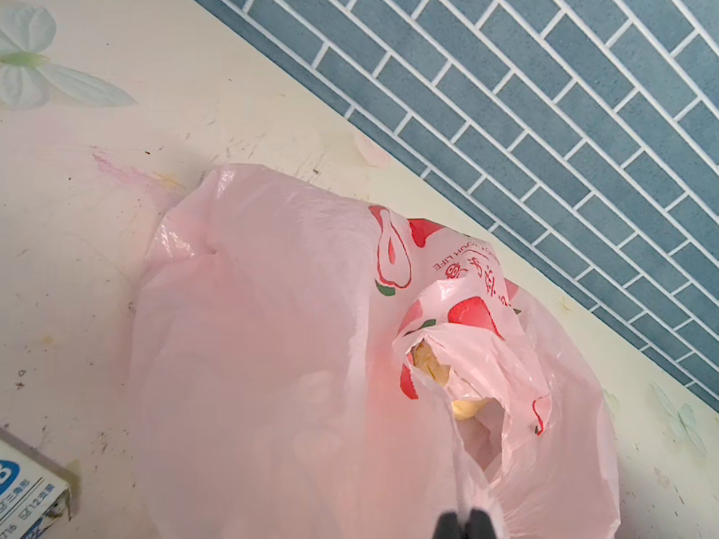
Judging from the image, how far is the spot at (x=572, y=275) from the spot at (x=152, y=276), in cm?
57.4
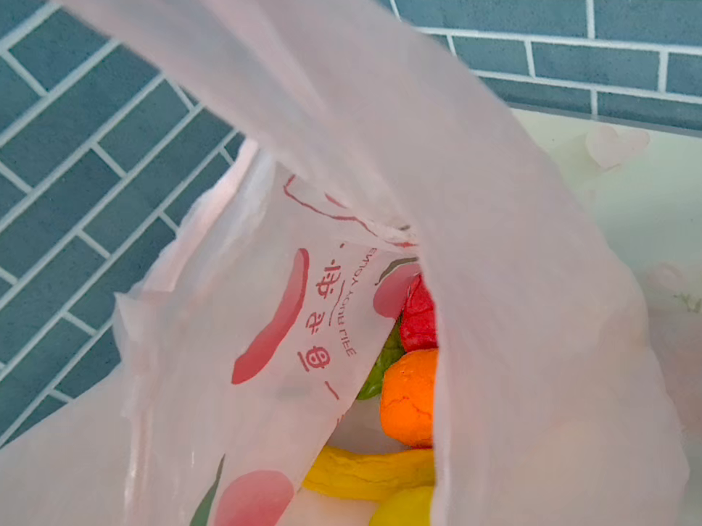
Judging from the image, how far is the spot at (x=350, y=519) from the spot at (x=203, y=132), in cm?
40.6
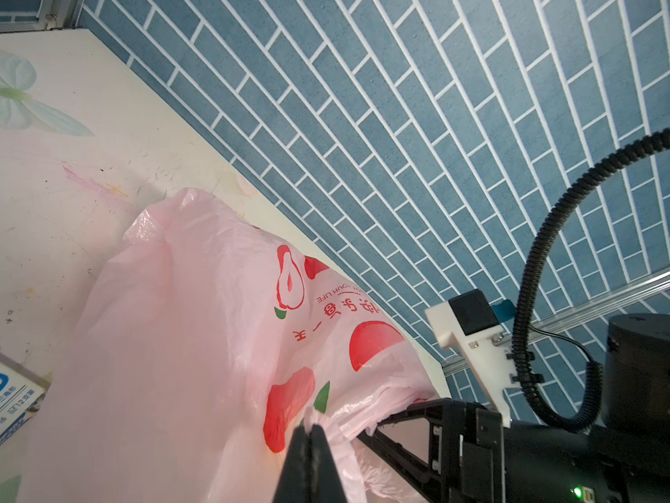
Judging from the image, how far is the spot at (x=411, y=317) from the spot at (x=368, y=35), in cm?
65.1
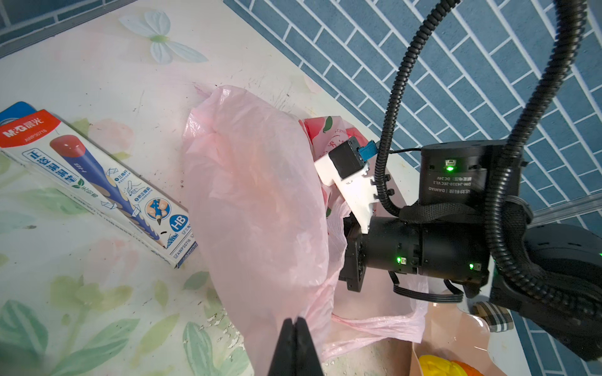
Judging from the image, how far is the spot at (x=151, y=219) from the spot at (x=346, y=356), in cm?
28.6
